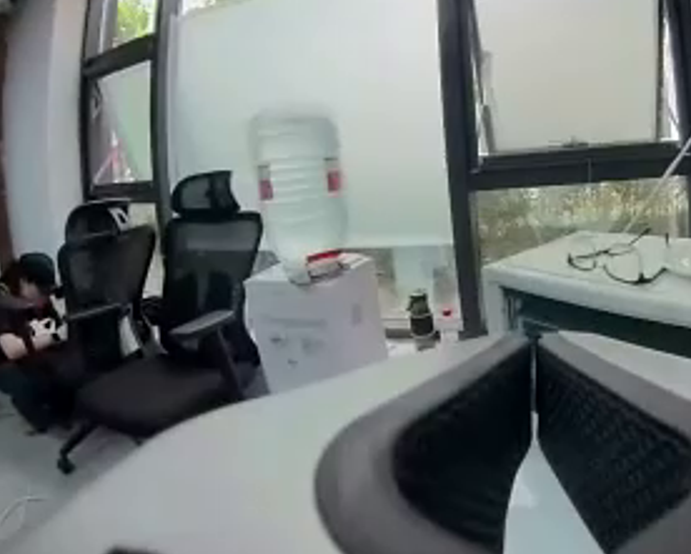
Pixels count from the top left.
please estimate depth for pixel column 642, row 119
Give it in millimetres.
~1114 millimetres
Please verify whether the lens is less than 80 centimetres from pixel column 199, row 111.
no
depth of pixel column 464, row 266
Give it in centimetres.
~142.4 centimetres
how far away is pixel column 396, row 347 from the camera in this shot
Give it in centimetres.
~168.6 centimetres
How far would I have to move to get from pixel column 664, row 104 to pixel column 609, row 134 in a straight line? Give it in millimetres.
~276 millimetres
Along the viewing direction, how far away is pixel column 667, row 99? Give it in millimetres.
~993 millimetres
